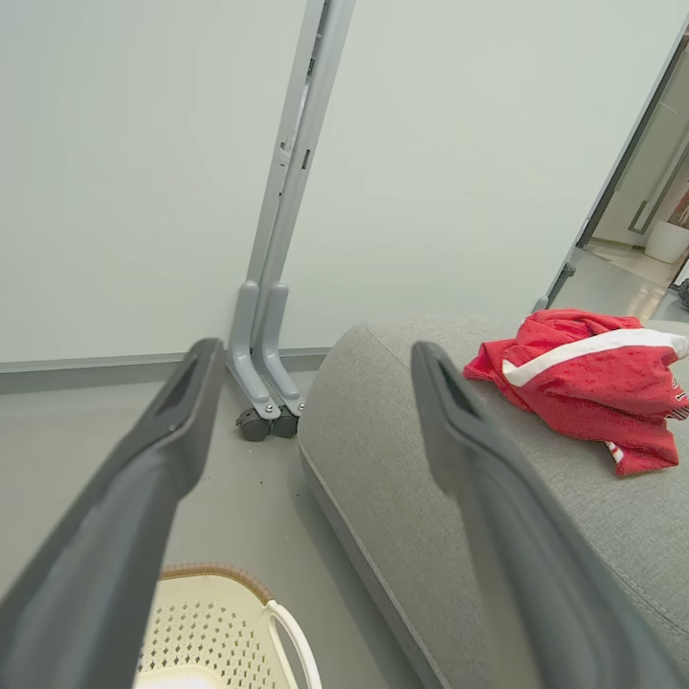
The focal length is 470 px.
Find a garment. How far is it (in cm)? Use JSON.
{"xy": [577, 369], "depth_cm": 41.8}
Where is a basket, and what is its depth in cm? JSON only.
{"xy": [211, 642], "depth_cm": 49.0}
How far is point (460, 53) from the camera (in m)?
0.88
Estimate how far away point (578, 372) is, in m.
0.42
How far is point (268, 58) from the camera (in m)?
0.72
